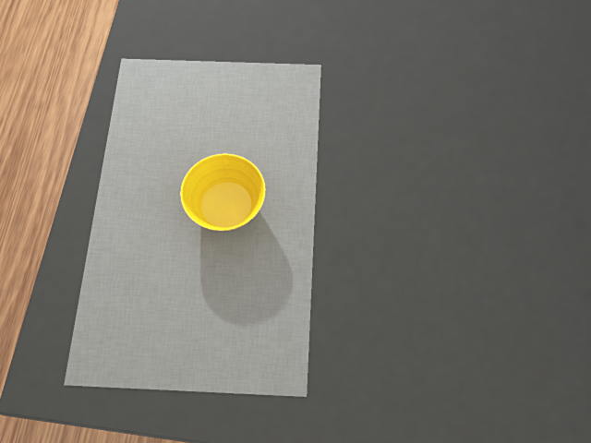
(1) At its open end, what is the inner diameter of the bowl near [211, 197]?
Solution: 11 centimeters
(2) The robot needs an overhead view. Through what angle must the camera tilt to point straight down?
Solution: 23 deg
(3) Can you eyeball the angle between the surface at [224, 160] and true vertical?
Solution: 21 deg
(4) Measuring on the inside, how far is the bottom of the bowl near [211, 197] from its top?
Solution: 4 centimeters
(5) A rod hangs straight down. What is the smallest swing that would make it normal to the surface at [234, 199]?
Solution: 0 deg
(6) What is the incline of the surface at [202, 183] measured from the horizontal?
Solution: 62 deg
